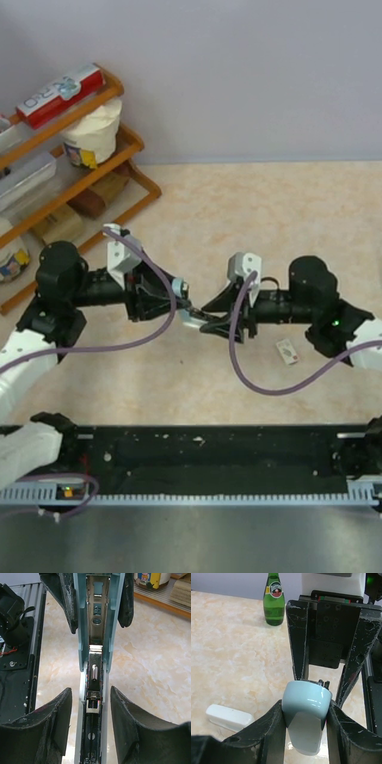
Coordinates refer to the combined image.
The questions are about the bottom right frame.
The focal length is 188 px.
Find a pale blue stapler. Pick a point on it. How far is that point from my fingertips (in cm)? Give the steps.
Where the fingertips would meet: at (306, 704), depth ≈ 14.9 cm
Pale blue stapler: at (303, 733), depth ≈ 13.0 cm
Ahead = object depth - fingertip depth = 13.0 - 14.9 = -1.9 cm
Right of the fingertips ≈ -0.2 cm
Down from the fingertips ≈ 1.7 cm
Straight-line distance = √(ahead² + right² + down²) = √((-1.9)² + (-0.2)² + 1.7²) = 2.6 cm
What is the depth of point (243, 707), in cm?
42.7
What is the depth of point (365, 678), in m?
0.526
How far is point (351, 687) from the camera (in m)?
0.197
